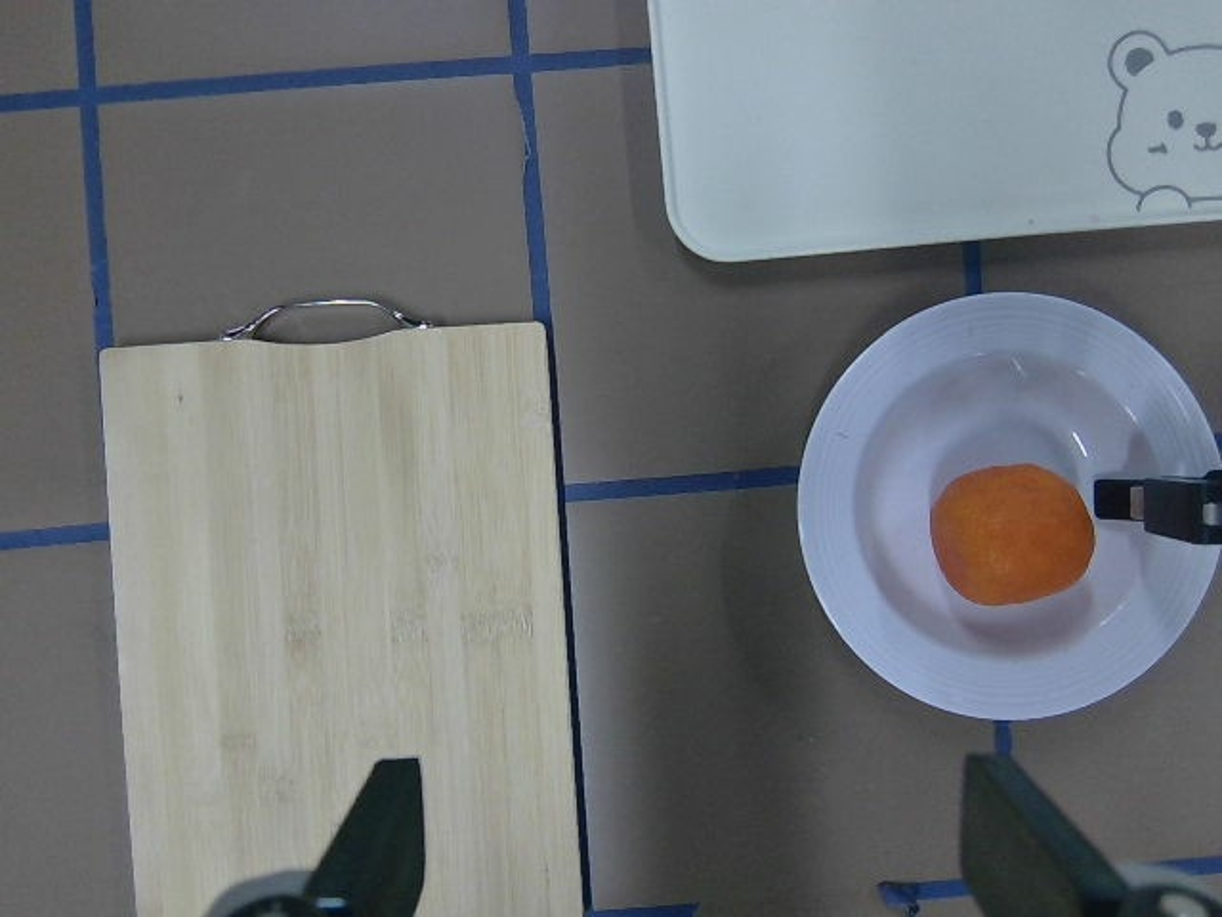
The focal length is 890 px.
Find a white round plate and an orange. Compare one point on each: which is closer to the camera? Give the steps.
White round plate: at (986, 381), depth ~ 48.1 cm
Orange: at (1012, 526), depth ~ 43.3 cm
Compare the depths: 43.3 < 48.1
Answer: orange
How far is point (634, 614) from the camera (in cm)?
50.2
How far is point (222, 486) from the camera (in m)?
0.490
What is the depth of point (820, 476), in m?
0.468
